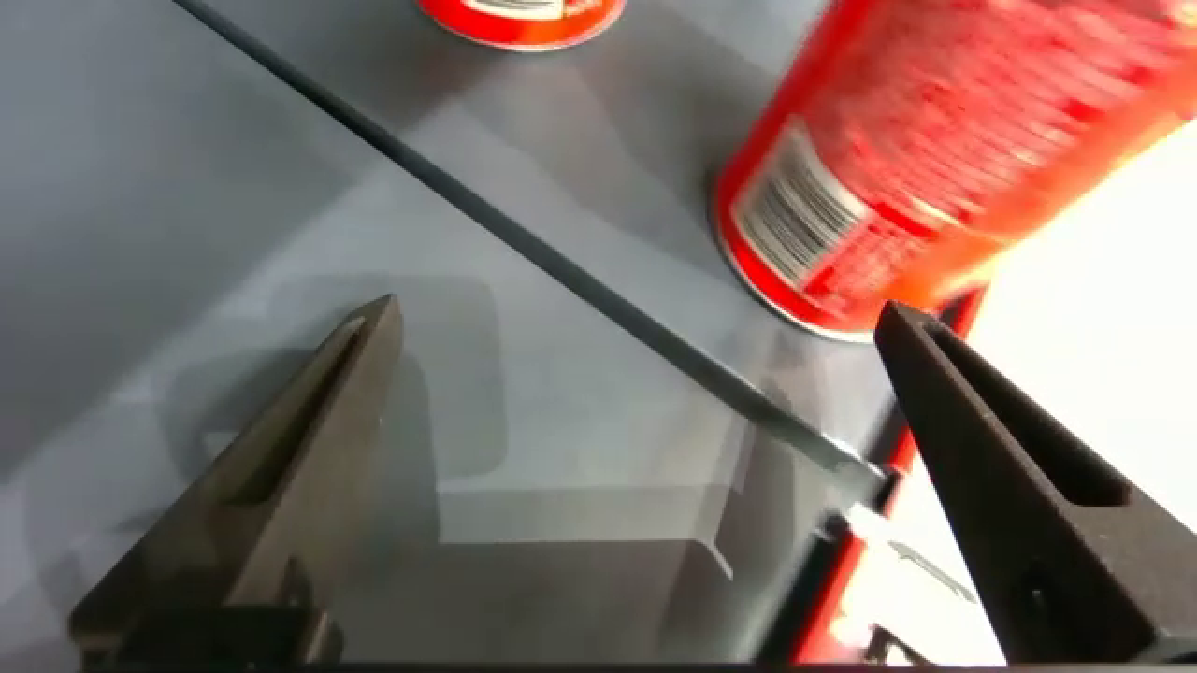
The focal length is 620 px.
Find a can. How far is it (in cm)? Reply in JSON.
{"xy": [962, 109], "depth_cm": 9.2}
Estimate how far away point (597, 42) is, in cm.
17.8
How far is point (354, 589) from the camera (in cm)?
11.7
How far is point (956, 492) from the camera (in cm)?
9.9
